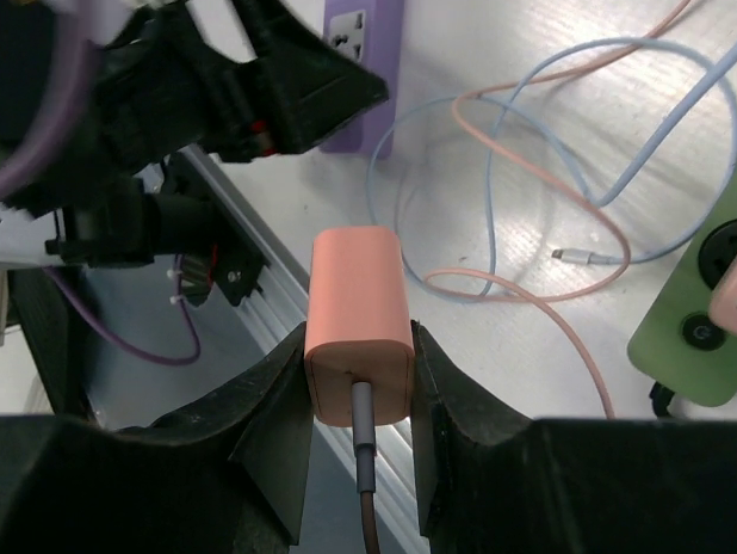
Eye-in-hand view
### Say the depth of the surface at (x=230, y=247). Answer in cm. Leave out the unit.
47.5

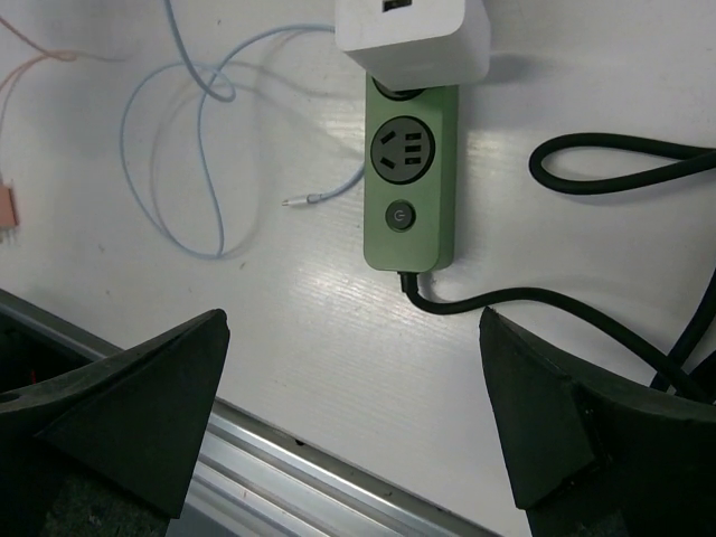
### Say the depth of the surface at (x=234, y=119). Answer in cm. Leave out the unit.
32.1

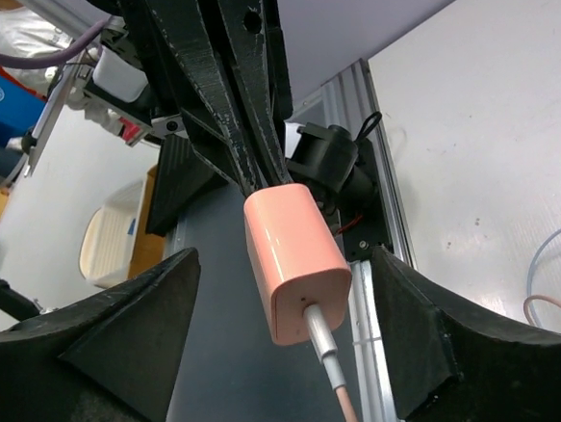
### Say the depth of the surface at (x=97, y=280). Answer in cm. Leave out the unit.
126.0

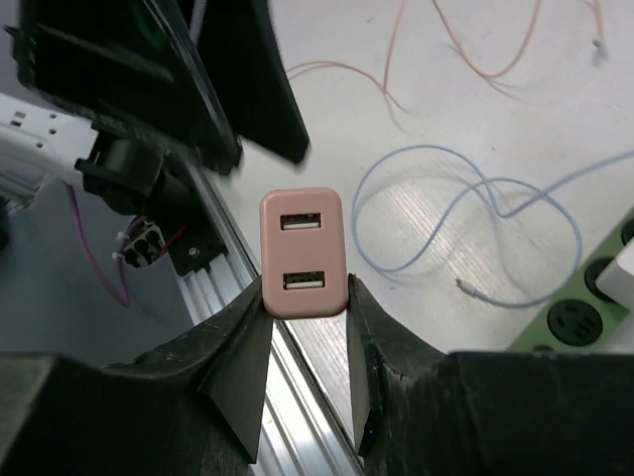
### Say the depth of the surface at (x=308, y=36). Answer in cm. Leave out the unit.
58.5

